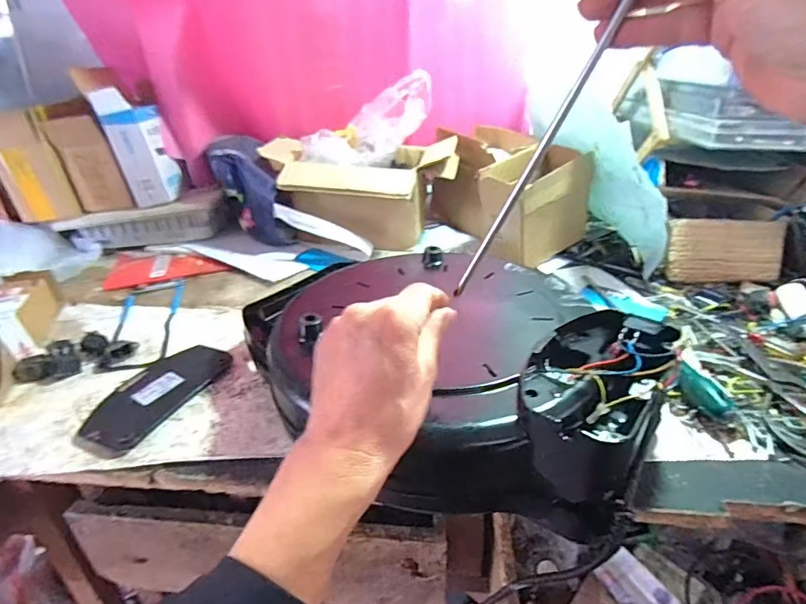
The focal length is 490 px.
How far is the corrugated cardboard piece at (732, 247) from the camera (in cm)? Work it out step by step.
Edges: (667, 250), (783, 253)
True span ≈ 15.5 cm
Apparent span = √((783 − 667)² + (253 − 250)²) = 116 px
Distance = focal length × true span / apparent span = 490 × 15.5 / 116 = 65.5 cm
